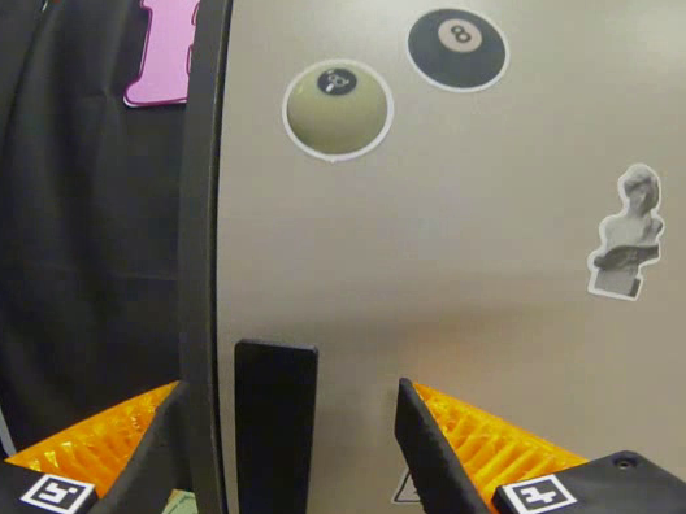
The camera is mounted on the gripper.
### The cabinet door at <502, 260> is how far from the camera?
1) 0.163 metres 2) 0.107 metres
1

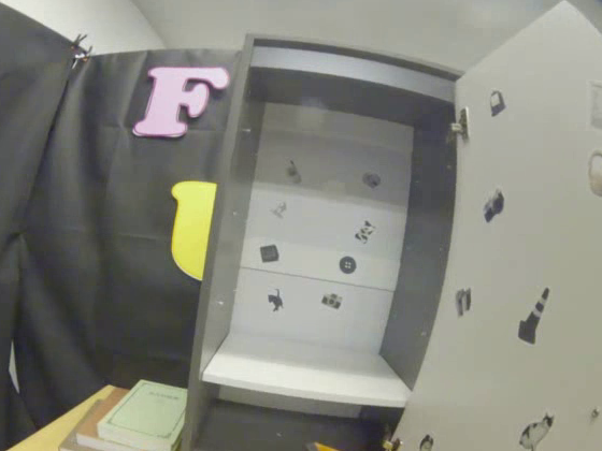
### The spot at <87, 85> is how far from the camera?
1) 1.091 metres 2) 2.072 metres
1

